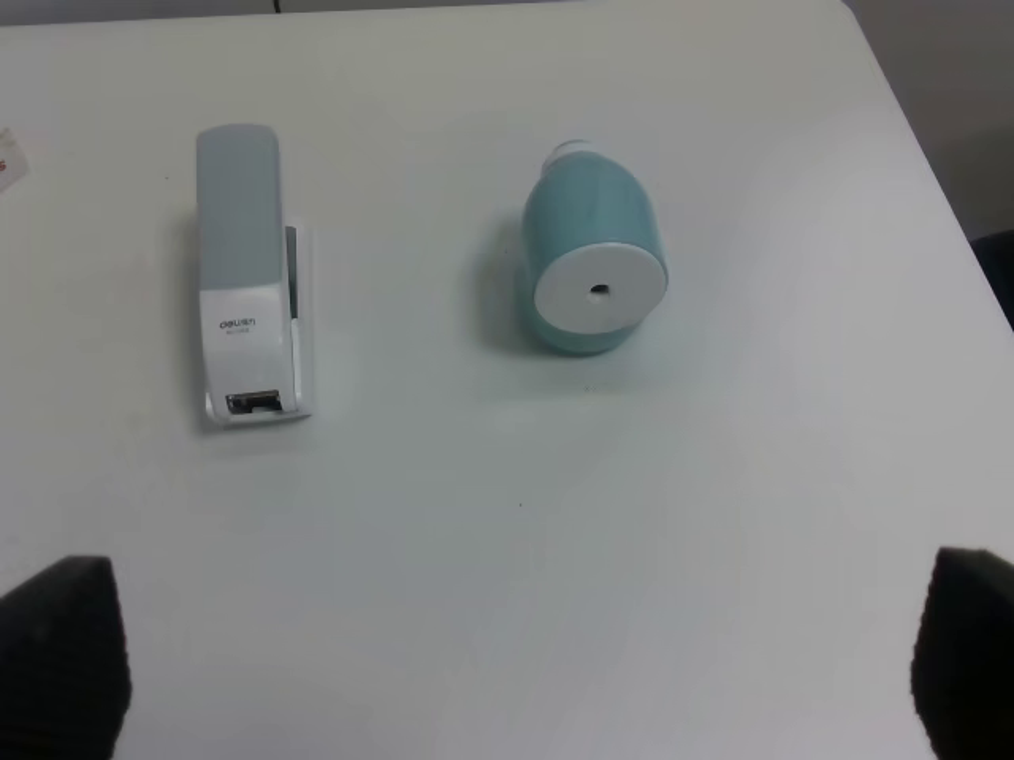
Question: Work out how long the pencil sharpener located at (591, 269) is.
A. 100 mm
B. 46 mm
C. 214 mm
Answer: A

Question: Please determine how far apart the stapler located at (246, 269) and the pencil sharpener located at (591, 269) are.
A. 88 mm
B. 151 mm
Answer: B

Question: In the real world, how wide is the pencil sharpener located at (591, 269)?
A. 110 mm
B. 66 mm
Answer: B

